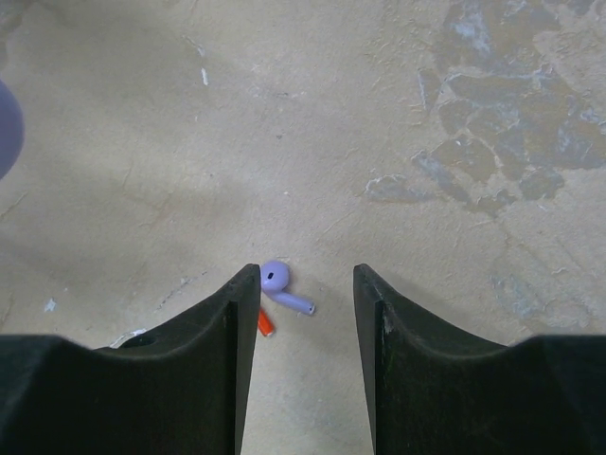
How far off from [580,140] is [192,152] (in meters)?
0.19

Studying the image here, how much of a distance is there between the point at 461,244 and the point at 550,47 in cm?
10.5

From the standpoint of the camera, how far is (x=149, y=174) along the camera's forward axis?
20.0cm

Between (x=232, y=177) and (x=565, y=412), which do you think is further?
(x=232, y=177)

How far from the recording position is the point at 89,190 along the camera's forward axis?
0.20 metres

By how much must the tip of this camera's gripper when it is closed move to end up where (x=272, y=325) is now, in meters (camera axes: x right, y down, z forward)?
(-0.017, 0.031, 0.037)

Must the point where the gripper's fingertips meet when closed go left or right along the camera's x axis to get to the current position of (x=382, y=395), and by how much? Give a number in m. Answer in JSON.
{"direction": "right", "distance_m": 0.019}

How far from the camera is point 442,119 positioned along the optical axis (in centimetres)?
18.3

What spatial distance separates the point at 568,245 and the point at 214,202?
0.17m

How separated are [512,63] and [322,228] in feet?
0.41

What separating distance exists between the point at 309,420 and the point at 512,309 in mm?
112

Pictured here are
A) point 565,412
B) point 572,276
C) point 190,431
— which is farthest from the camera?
point 572,276

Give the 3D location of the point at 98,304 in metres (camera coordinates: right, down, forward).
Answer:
(-0.114, 0.039, 0.200)

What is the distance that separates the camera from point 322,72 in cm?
19.1

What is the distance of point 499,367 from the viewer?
0.04 meters

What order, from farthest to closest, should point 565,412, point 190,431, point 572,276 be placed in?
point 572,276, point 190,431, point 565,412

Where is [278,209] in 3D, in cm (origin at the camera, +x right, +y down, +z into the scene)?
(-1.6, -1.2, 19.0)

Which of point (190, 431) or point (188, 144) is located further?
point (188, 144)

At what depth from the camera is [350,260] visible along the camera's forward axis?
0.607 feet

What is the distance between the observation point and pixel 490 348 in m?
0.07

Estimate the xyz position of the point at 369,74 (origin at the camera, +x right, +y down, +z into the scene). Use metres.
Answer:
(0.031, -0.080, 0.188)

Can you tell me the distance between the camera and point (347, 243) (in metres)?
0.19

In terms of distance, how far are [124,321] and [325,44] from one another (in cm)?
18.1

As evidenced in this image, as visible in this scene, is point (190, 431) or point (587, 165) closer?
point (190, 431)

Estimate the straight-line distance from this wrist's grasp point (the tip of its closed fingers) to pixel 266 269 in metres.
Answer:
0.04

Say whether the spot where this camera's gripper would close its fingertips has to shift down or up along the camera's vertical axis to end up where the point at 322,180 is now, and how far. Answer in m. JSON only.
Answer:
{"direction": "up", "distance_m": 0.042}

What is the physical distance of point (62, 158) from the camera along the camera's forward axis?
0.677ft
